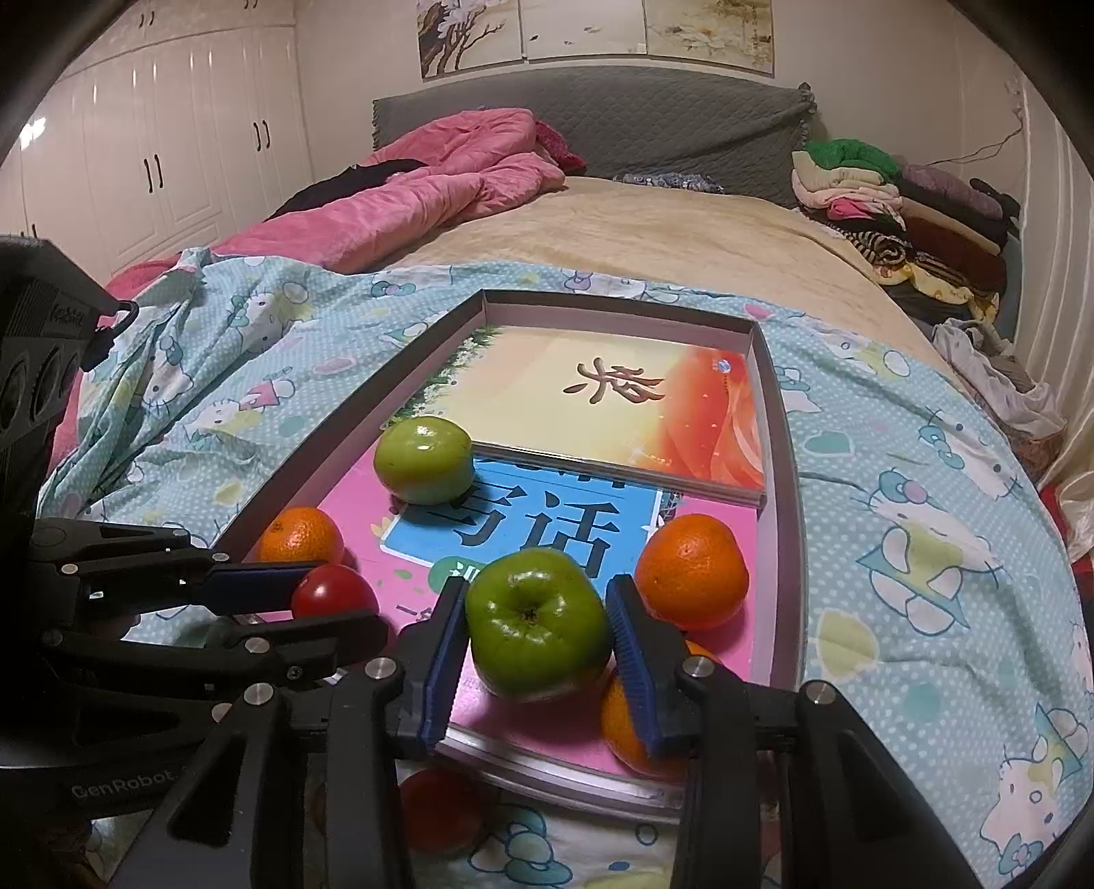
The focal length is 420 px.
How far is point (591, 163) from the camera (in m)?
1.471
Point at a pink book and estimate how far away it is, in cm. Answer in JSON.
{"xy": [356, 493], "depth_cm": 20.3}
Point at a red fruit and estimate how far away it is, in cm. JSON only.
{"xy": [438, 807], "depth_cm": 9.2}
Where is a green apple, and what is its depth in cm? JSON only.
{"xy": [537, 630], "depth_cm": 9.4}
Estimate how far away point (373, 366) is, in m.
0.291
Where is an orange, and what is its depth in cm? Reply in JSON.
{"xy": [691, 572], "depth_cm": 12.3}
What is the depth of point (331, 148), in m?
1.748
